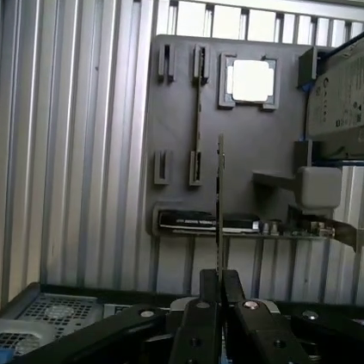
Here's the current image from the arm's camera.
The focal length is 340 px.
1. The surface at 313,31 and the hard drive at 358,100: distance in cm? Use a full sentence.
The real-world distance between the surface at 313,31 and the hard drive at 358,100 is approximately 15.3 centimetres.
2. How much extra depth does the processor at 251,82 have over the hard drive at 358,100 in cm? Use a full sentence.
The distance from the camera to the processor at 251,82 minus the distance to the hard drive at 358,100 comes out to 8.3 centimetres.
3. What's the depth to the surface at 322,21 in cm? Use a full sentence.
Looking through the camera, the surface at 322,21 is about 37.7 centimetres away.
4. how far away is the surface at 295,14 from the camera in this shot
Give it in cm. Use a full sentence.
Along the camera's viewing axis, the surface at 295,14 is 37.7 centimetres out.
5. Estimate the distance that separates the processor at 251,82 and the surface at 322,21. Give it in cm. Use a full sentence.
From the processor at 251,82 to the surface at 322,21 it is 11.9 centimetres.
